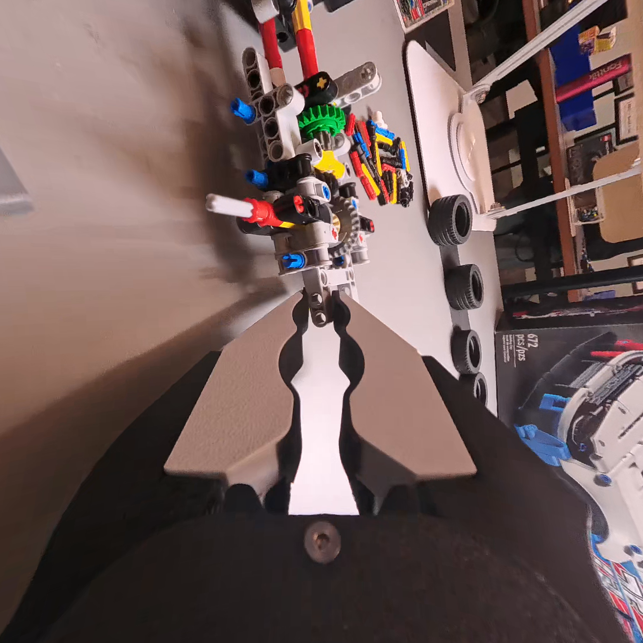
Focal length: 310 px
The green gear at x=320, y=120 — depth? Roughly 12.7 cm.
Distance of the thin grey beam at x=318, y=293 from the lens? Roughly 12.9 cm.
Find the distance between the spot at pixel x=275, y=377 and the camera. Roughly 8.7 cm.
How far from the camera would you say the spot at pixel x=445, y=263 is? Roughly 30.4 cm.
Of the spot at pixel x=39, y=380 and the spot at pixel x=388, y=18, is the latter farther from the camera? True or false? True.
